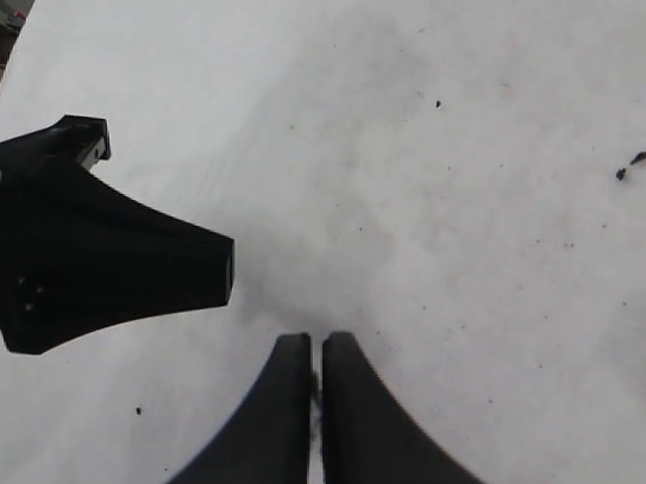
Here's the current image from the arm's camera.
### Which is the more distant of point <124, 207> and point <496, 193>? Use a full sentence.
Of the two, point <124, 207> and point <496, 193>, the farther is point <496, 193>.

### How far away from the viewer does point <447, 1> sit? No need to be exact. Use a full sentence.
The camera sees point <447, 1> at a depth of 25 cm.

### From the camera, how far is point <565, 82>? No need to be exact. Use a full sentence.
The camera is separated from point <565, 82> by 21 cm.

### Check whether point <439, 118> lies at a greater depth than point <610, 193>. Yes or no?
yes

